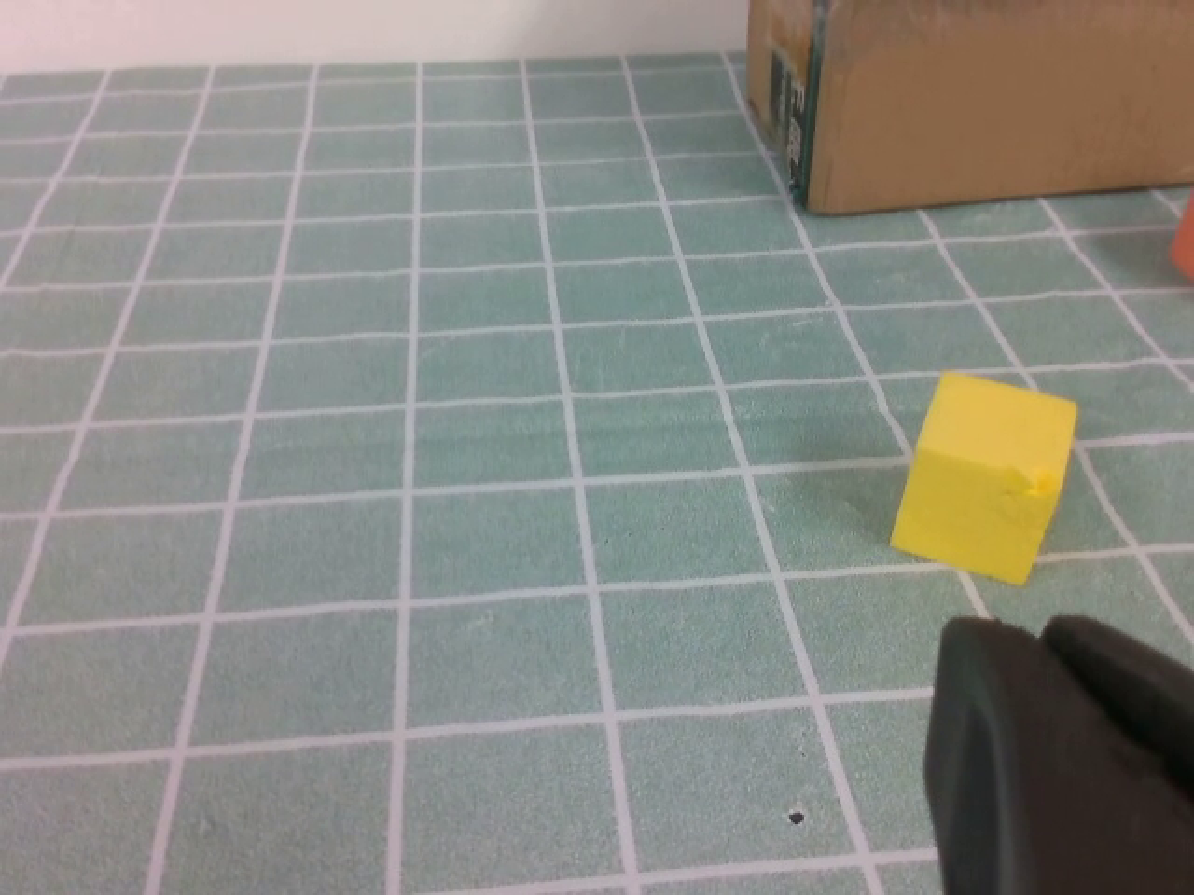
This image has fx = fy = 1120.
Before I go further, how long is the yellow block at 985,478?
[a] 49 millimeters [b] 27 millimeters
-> [a] 49 millimeters
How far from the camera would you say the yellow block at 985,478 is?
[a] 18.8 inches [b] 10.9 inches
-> [b] 10.9 inches
